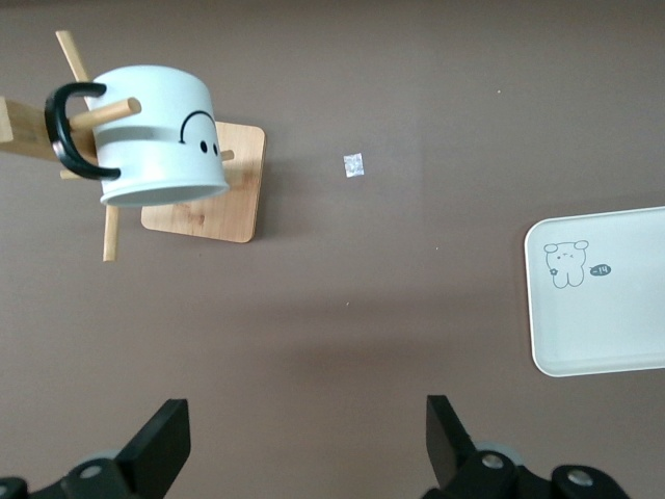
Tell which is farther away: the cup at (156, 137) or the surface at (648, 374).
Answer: the surface at (648, 374)
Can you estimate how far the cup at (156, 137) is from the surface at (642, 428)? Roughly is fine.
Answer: 28 inches
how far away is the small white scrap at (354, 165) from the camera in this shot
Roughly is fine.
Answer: 22 inches
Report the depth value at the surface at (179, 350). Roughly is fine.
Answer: 23 inches
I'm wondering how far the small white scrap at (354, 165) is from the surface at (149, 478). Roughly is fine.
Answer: 19 inches
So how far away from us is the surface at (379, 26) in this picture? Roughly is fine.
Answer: 21 inches
